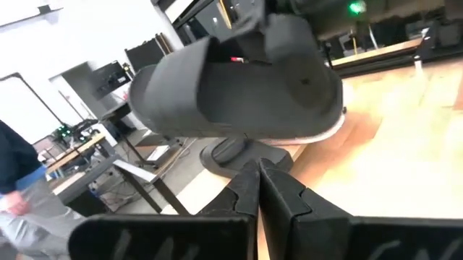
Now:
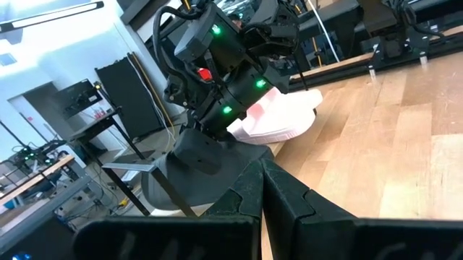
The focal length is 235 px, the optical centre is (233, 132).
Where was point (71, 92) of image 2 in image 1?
[102, 73]
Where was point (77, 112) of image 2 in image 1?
[107, 92]
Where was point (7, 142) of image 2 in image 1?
[48, 119]
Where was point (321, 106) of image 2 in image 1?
[352, 103]
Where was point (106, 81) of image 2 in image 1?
[135, 62]
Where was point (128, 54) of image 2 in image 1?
[156, 35]
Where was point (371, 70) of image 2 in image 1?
[417, 61]
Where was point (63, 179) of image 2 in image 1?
[96, 155]
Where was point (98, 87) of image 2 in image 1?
[126, 68]
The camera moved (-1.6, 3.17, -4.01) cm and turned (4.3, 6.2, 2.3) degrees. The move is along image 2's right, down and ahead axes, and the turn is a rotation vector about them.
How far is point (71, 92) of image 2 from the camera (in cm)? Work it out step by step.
In image 1: (102, 73)
Lens distortion: small
With the camera's turn undone = (102, 73) rotated by (-4.3, -6.2, -2.3) degrees = (67, 94)
Disparity in x = 67 − 71 = -4 px, too small to triangulate
Depth ≈ 294.2 cm
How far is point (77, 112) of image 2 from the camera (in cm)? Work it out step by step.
In image 1: (107, 92)
Lens distortion: small
With the camera's turn undone = (107, 92) rotated by (-4.3, -6.2, -2.3) degrees = (72, 114)
Disparity in x = 72 − 77 = -5 px, too small to triangulate
Depth ≈ 300.2 cm
